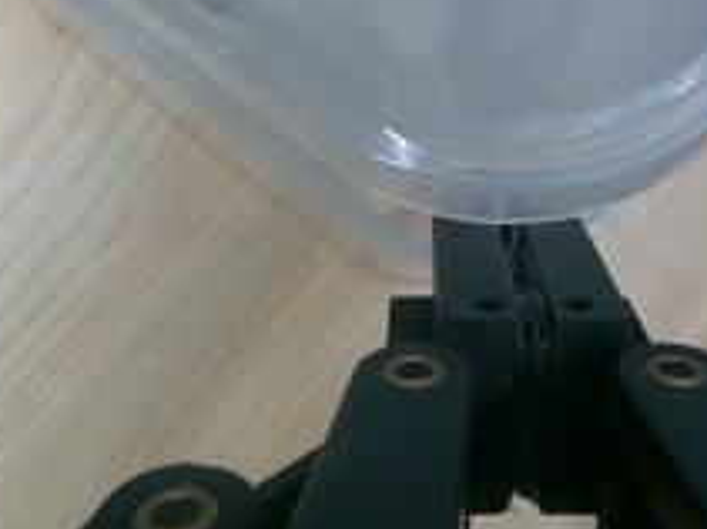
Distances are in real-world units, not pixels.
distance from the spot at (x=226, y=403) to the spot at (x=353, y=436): 6.6 inches.
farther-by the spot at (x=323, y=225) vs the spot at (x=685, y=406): 6.6 inches.
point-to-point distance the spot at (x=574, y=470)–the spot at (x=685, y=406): 0.9 inches.
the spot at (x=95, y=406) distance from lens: 9.0 inches.
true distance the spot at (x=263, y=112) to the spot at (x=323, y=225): 1.6 inches.
